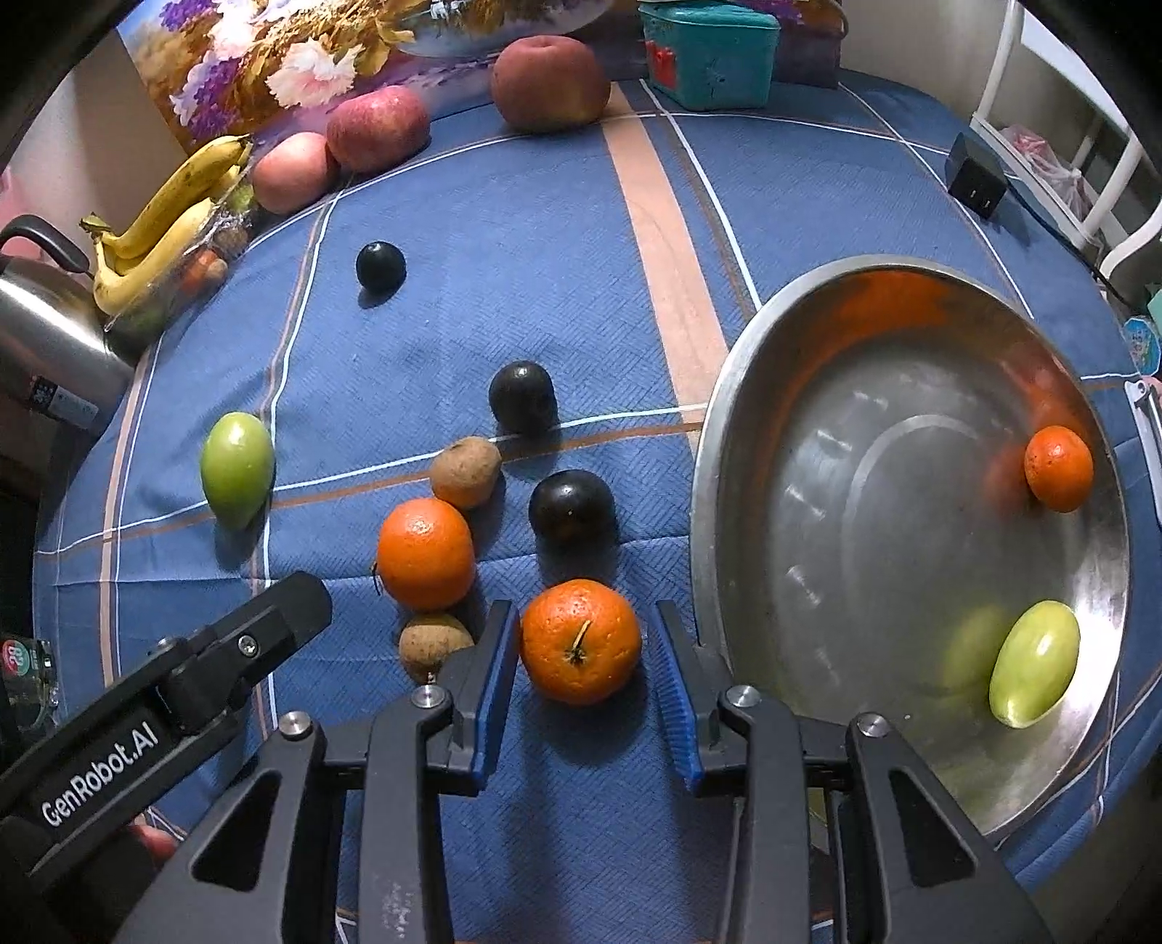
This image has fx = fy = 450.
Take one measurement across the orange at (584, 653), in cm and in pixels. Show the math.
Physical size ≈ 3.5 cm
Opposite edges: (556, 585), (604, 699)
Size in pixels = √((604 − 556)² + (699 − 585)²) = 124 px
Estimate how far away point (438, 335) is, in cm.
18.1
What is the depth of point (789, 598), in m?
0.135
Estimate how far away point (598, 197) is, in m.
0.190
